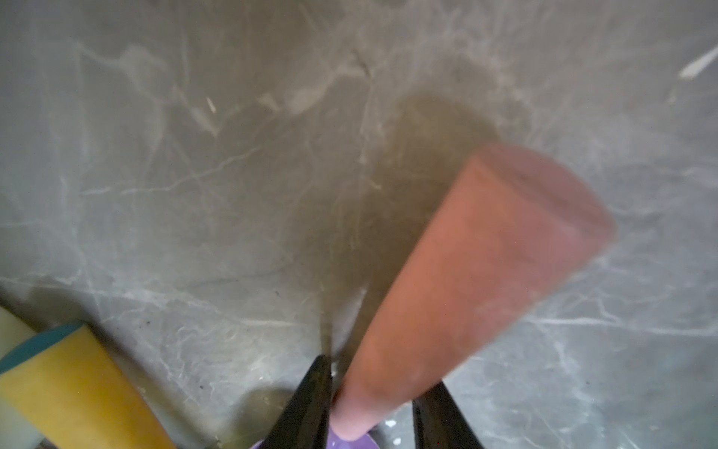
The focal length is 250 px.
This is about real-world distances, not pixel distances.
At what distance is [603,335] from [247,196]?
120 millimetres

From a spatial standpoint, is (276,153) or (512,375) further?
(512,375)

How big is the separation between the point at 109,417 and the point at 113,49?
12.0 centimetres

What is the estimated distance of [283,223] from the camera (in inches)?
3.06

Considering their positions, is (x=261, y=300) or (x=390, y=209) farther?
(x=261, y=300)

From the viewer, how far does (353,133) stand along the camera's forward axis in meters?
0.065

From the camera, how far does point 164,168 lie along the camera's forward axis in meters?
0.074

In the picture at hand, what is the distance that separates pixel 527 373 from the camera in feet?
0.306

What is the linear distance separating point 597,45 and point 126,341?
180 mm

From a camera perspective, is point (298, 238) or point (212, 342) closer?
point (298, 238)

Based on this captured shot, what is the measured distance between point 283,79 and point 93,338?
0.401ft

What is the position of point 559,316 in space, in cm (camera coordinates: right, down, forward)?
(6.2, 2.7, 8.1)

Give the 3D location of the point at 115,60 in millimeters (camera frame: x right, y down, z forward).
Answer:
(-63, -39, 63)

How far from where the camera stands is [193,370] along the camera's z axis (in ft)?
0.372

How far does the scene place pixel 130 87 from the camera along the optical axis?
0.215 feet

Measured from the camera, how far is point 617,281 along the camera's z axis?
74 mm

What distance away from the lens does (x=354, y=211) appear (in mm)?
74
